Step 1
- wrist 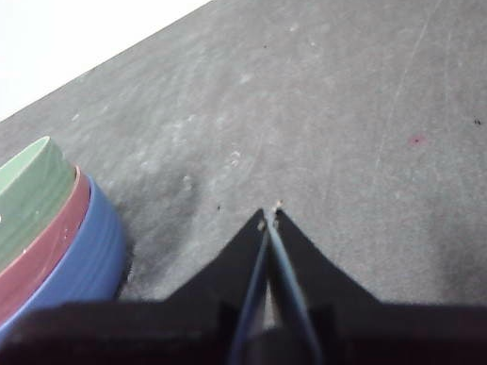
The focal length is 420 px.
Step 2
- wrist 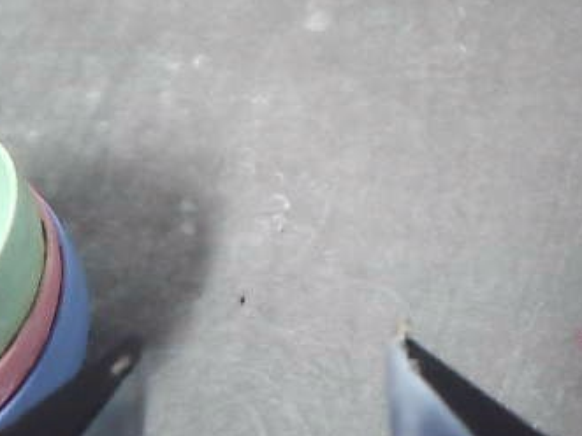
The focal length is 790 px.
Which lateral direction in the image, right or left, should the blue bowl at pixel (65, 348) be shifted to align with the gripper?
right
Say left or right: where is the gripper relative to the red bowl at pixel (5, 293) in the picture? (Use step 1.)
right
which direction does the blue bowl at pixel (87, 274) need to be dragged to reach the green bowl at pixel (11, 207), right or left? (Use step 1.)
left
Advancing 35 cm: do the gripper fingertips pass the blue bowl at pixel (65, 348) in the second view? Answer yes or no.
yes
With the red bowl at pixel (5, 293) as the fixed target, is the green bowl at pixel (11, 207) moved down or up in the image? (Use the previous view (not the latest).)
down
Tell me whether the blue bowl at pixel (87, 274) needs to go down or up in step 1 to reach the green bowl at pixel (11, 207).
up
